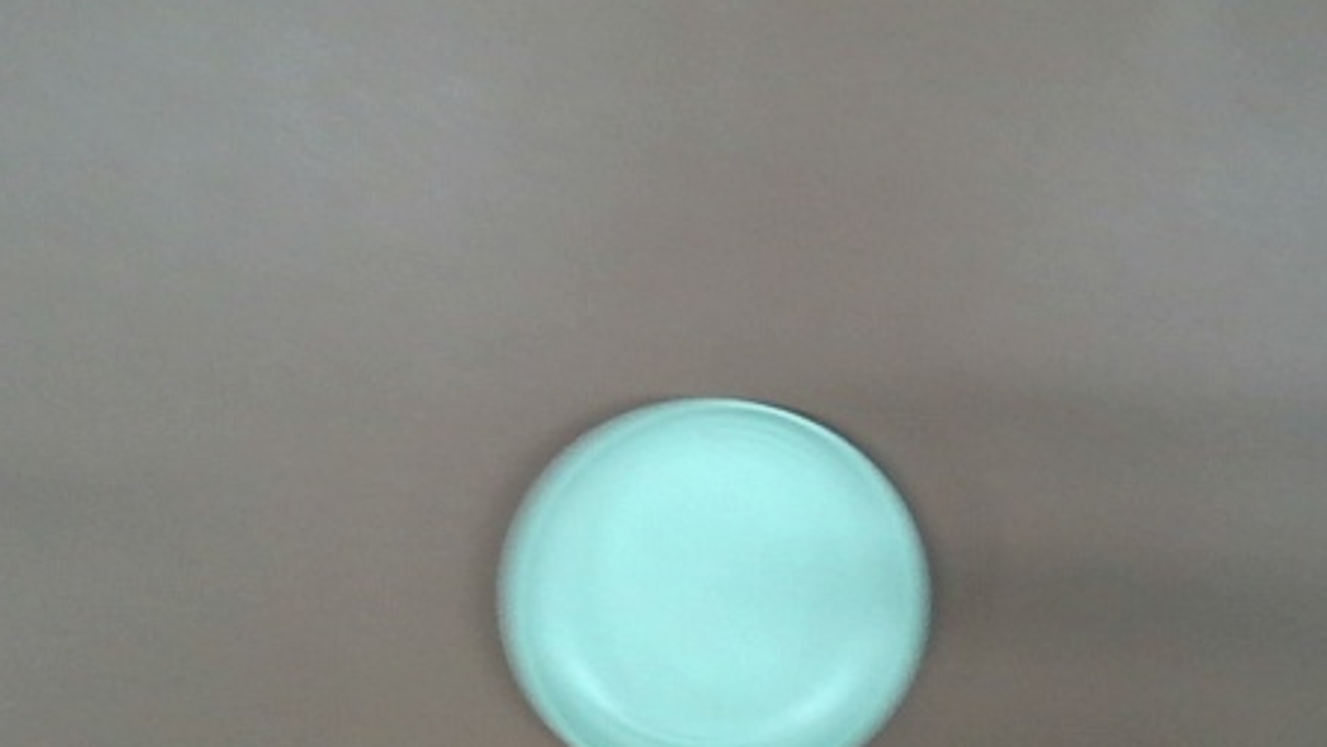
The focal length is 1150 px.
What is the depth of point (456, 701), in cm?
58.0
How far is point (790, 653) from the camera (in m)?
0.58
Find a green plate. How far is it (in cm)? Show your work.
Pixel: (716, 594)
Edges: (497, 599), (929, 599)
Size in pixels = 929 − 497 = 432 px
True size ≈ 20.6 cm
Distance from the camera = focal length × true size ÷ size in pixels = 1150 × 20.6 ÷ 432 = 54.8 cm
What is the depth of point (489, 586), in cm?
57.1
